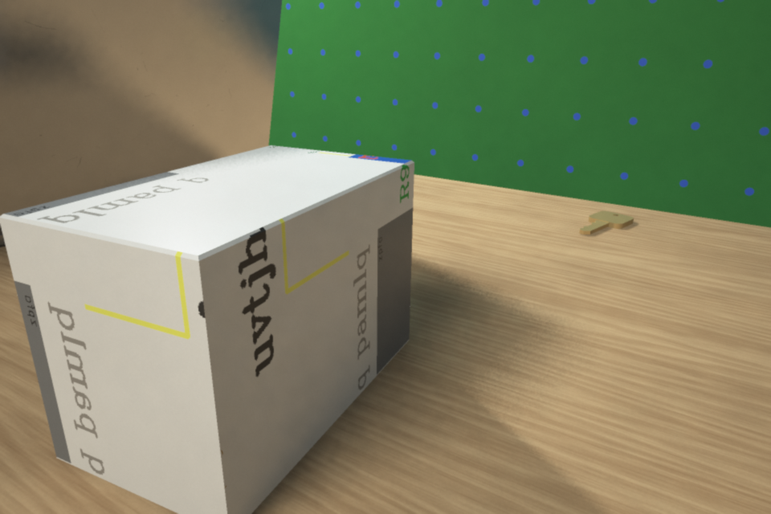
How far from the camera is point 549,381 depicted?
0.210m

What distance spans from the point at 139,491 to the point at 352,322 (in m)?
0.076

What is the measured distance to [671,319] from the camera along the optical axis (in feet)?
0.847

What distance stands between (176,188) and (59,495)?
9.0 centimetres

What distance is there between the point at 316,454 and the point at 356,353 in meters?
0.035

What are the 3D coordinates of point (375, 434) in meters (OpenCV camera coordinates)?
(-0.003, 0.056, 0.181)

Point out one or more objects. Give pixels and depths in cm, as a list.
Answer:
- key (605,221): 38.4 cm

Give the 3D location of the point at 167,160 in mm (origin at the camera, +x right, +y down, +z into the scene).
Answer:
(-148, -66, 389)

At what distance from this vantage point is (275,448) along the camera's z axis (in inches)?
6.10

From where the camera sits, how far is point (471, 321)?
0.254 m

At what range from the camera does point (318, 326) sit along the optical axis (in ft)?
0.542

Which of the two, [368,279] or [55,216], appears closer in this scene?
[55,216]

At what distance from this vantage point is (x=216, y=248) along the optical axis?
121 mm

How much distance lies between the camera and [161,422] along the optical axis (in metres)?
0.139

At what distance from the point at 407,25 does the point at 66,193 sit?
1.404 feet

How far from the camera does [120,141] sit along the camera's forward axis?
1.175 feet

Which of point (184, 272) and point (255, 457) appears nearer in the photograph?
point (184, 272)

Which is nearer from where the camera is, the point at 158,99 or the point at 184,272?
the point at 184,272
